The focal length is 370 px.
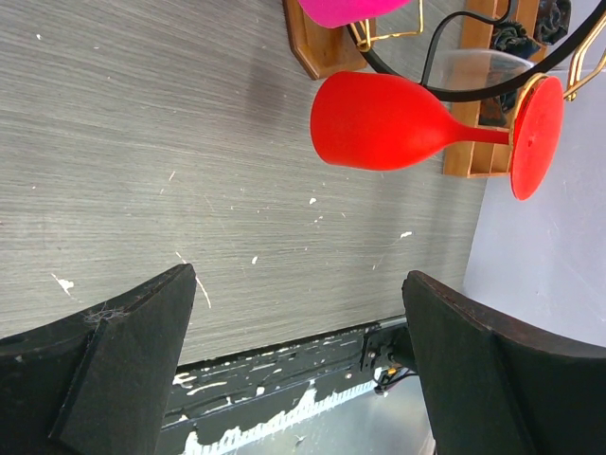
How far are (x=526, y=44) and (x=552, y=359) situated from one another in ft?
2.345

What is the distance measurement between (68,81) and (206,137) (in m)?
0.120

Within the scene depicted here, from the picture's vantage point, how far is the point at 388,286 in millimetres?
634

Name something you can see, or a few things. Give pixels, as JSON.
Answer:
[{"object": "red glass", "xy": [379, 118]}]

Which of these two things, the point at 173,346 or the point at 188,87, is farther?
the point at 188,87

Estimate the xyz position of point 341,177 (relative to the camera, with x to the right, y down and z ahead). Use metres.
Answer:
(0.051, -0.069, 0.498)

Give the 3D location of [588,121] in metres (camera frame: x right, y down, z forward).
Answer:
(0.566, -0.213, 0.728)

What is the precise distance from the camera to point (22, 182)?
273 mm

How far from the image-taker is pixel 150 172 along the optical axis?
333 millimetres

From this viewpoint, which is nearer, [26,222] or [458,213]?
[26,222]

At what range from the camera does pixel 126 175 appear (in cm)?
32.0

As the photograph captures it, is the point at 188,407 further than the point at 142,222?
Yes

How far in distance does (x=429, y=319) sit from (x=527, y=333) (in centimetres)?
3.6

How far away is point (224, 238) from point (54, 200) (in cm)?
16.0

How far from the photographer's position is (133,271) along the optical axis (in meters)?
0.342

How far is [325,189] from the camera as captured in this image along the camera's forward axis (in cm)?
48.2

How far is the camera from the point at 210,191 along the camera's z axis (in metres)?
0.377

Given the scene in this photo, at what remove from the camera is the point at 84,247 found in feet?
1.019
